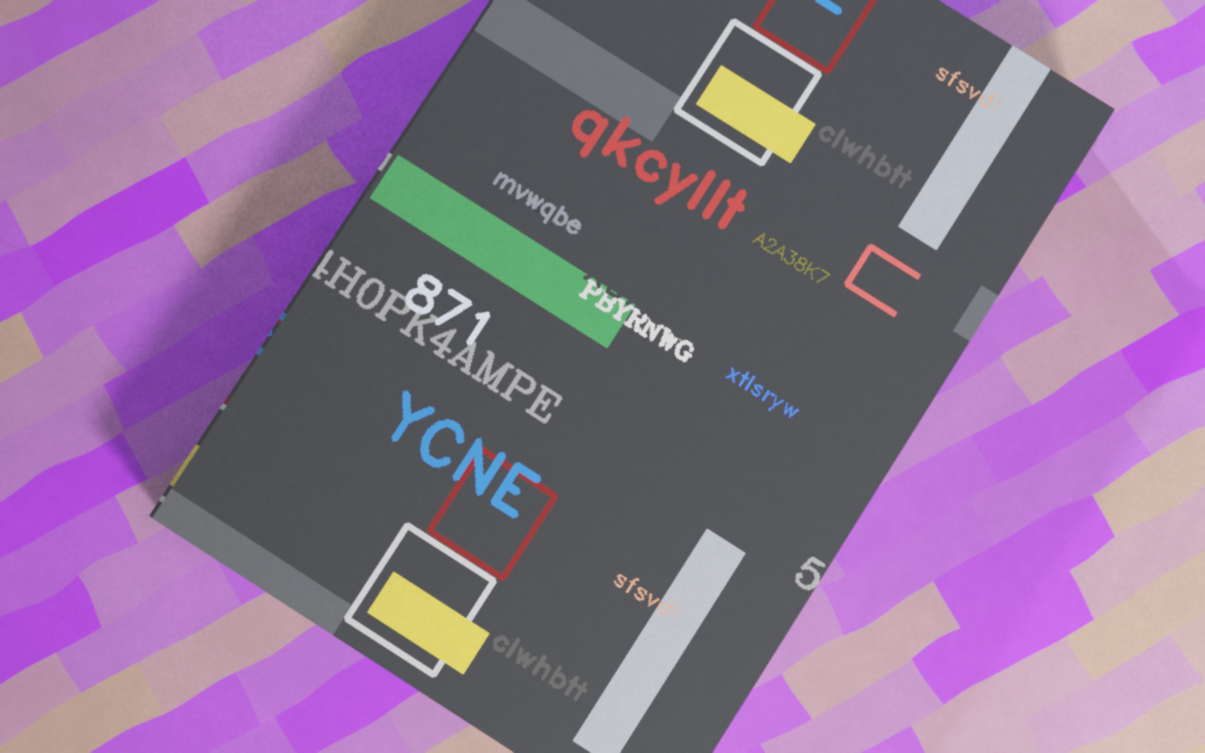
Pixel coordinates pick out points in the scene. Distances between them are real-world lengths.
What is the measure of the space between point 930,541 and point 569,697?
0.085 metres

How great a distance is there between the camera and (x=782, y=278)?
46.6 cm

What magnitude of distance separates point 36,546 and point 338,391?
0.246ft

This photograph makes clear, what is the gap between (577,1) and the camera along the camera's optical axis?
0.472 metres

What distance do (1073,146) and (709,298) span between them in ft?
0.267

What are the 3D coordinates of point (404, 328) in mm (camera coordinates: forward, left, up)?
(465, 40, 10)

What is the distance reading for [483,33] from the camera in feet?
1.547

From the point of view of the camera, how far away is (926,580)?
48.1 centimetres

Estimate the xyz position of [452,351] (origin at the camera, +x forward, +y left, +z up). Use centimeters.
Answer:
(46.4, 3.0, 0.5)

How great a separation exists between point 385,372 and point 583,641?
0.067m

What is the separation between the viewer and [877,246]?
0.467m

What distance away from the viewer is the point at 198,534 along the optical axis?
1.509 feet

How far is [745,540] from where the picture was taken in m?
0.460

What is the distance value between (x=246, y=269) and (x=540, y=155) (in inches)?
2.74

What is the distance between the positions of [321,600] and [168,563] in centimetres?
4.1

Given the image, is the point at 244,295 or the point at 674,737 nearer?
the point at 674,737

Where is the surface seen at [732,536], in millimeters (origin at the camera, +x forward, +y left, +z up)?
(460, -26, -32)

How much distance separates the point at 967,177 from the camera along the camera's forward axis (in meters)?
0.469

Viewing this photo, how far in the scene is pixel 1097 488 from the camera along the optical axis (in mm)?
483
